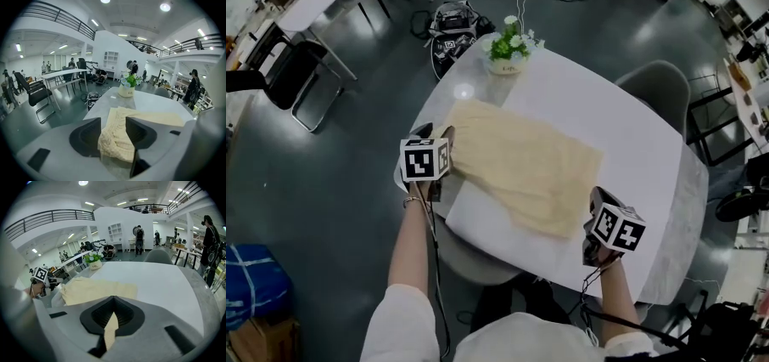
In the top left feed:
How far apart are the surface at [114, 52] and the surface at [122, 130] in real space, point to point (m)?
4.05 metres or so.
Let me know whether the surface at [84, 66] is farther from the camera than 0.81 metres. Return a boolean.
true
Please report the distance between the lens and the surface at [122, 130]. I need it in m.
It's about 0.16 metres away.
How far off is the surface at [114, 52] from whoever took this picture (m)?
The camera is 3.13 metres from the surface at [114, 52].
What's the depth of the surface at [140, 63] in this frame (m)?
Roughly 3.23 metres from the viewpoint.
what depth is the surface at [83, 94] at
I need it in m.
The surface at [83, 94] sits about 1.61 metres away.
Find the distance between the surface at [105, 74] and the camera. I need it in m.
2.89 metres or so.
How far does the surface at [117, 83] lie from the point of view of this shot (m)?
About 3.24 metres.
